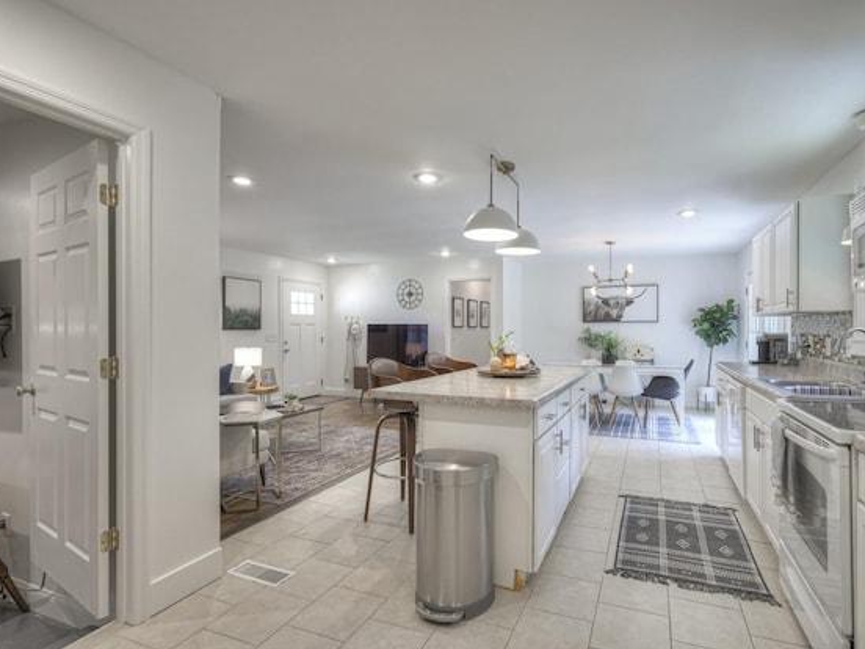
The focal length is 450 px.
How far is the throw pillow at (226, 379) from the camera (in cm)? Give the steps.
Endpoints: (226, 364), (225, 395)
Actual span: about 37.2 cm
Span in pixels = sqrt((226 - 225)^2 + (395 - 364)^2) = 31 px
Distance = focal length * actual span / span in pixels = 450 * 37.2 / 31 = 540.0 cm
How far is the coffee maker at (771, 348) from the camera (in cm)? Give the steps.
Endpoints: (756, 348), (788, 348)
Actual span: about 30.7 cm
Span in pixels = 788 - 756 = 32 px
Distance = focal length * actual span / span in pixels = 450 * 30.7 / 32 = 431.7 cm
